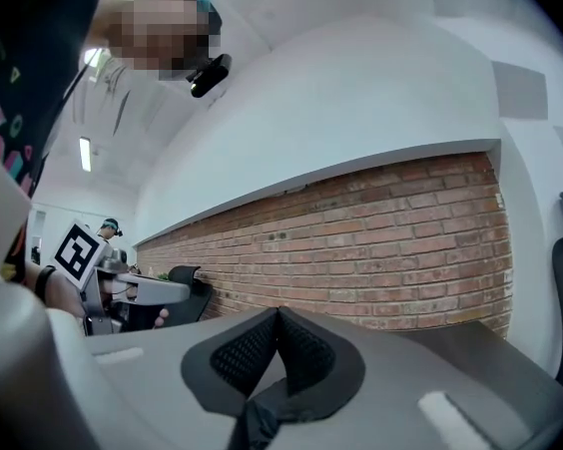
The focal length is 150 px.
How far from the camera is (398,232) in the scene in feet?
1.621

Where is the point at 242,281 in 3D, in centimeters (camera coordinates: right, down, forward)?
(-24.0, 34.5, 85.6)

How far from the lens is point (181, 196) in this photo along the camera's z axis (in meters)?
1.265

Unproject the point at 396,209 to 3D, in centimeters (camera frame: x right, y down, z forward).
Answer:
(45.4, -6.7, 51.0)

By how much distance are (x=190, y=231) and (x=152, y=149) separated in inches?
95.07

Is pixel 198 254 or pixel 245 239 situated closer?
pixel 245 239

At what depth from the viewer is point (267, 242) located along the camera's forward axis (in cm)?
81.0

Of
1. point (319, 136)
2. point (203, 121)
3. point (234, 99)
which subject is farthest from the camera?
point (203, 121)

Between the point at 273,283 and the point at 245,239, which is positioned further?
the point at 245,239

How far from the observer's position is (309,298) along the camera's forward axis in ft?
2.070

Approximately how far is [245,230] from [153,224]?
178.3 centimetres

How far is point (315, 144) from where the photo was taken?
597mm

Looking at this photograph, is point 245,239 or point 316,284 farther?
point 245,239

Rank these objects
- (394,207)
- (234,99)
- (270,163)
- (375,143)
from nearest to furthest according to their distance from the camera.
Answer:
(375,143) → (394,207) → (270,163) → (234,99)

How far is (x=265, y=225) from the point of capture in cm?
83.7

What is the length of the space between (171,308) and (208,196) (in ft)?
2.948

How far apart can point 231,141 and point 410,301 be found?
1326 millimetres

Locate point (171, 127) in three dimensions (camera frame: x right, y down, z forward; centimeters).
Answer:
(-179.6, -163.8, 189.7)

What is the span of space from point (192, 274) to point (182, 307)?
27.3 cm

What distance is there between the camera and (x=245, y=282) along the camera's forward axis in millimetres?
845

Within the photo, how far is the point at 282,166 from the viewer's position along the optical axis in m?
0.671

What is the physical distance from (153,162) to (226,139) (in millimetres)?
2884

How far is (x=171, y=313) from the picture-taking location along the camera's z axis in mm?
852
